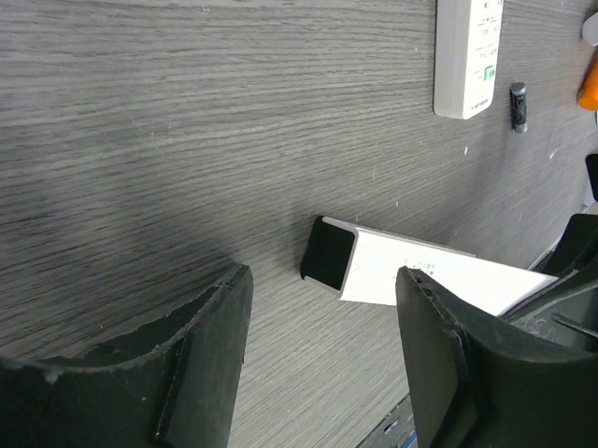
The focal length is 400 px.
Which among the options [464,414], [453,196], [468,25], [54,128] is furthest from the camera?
[453,196]

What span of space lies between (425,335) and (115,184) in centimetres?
9.2

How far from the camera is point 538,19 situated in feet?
0.932

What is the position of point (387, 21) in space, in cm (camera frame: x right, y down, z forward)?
(3.8, -8.7, 16.9)

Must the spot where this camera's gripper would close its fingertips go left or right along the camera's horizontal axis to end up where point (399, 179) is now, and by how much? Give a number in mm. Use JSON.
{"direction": "right", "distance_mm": 43}

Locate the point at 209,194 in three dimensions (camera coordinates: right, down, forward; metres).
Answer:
(-0.029, -0.010, 0.135)

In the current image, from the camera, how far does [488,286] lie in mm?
201

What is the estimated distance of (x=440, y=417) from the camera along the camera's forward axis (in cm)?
9.0

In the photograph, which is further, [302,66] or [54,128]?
[302,66]

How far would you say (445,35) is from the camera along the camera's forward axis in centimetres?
19.2

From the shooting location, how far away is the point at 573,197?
1.892 feet

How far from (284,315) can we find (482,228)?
220 mm

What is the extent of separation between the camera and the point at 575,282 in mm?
215

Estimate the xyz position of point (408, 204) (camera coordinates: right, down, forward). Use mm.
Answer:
(63, -11, 226)

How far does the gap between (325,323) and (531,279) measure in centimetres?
11.7

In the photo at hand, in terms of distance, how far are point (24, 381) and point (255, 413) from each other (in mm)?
158

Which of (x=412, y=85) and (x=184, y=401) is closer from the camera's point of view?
(x=184, y=401)

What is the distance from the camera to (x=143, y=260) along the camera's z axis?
0.126 meters

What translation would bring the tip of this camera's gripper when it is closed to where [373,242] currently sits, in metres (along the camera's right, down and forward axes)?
(0.019, -0.011, 0.015)

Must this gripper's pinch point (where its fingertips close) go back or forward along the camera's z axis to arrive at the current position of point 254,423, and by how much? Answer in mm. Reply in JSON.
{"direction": "forward", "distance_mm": 37}

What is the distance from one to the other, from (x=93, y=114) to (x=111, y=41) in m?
0.018

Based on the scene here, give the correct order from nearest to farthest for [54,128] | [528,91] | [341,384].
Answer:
[54,128], [341,384], [528,91]

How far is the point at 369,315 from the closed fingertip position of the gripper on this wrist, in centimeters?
9.6

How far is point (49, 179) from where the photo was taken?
10.3 cm

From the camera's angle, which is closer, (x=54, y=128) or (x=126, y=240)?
(x=54, y=128)

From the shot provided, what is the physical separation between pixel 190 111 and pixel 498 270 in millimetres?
167

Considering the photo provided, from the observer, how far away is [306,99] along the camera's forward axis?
0.151 m
